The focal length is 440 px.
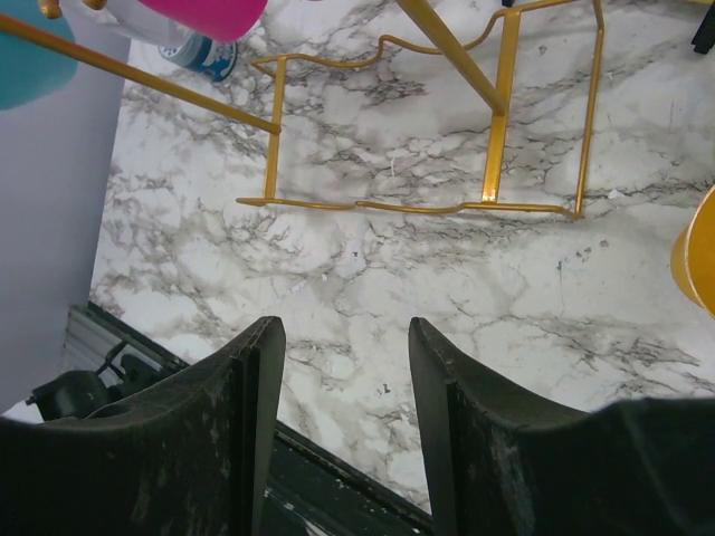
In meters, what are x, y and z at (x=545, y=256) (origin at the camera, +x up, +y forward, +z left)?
(0.012, 0.352, -0.149)

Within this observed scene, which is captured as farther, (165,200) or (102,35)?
(102,35)

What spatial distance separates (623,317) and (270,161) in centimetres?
35.0

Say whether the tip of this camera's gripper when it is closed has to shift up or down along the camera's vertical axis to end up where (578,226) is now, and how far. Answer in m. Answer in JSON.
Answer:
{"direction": "up", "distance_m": 0.055}

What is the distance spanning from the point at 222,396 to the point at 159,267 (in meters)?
0.618

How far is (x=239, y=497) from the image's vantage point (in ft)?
0.310

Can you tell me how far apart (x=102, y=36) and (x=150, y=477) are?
0.859 meters

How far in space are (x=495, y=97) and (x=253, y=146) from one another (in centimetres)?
32.7

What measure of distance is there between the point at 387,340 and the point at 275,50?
367mm

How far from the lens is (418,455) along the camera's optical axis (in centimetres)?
40.8

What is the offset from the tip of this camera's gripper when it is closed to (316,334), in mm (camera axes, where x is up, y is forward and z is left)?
(-49, 328, 42)

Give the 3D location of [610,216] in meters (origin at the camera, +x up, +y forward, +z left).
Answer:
(0.042, 0.328, -0.188)

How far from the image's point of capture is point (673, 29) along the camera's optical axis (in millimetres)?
308

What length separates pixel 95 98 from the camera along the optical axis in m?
0.717

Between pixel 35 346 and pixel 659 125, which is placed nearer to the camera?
pixel 659 125

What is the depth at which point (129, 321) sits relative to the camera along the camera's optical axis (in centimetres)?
68.0

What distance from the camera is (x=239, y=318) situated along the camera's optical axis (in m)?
0.543

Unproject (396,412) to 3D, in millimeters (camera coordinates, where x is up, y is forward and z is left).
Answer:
(-137, 423, -34)

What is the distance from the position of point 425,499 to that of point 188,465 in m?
0.392

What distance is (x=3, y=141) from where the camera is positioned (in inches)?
25.04

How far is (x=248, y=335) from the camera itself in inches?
4.79

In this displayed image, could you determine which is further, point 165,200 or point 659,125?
point 165,200

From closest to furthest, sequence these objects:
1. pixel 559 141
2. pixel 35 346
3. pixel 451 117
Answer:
pixel 559 141
pixel 451 117
pixel 35 346

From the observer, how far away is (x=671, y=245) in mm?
307

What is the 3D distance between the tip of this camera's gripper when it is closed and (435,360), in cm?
5.4

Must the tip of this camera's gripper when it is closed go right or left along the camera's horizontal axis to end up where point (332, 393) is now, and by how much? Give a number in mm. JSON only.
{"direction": "left", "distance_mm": 24}

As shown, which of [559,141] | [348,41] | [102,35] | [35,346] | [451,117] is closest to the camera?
[559,141]
